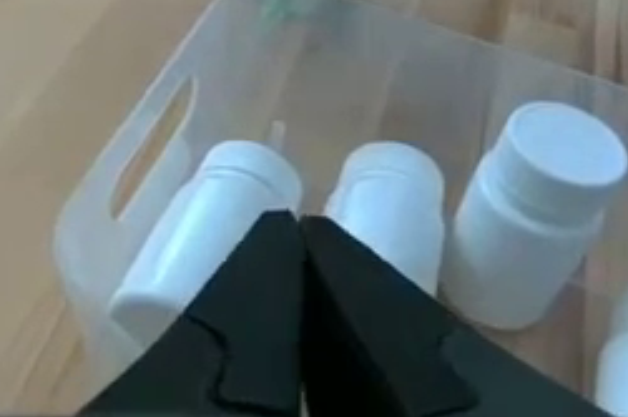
### Estimate depth: the white cap at pixel (558, 159).
0.239 m.

### Does a 0.06 m opening suffice to grasp the white cap at pixel (558, 159) across its width? True or false?
True.

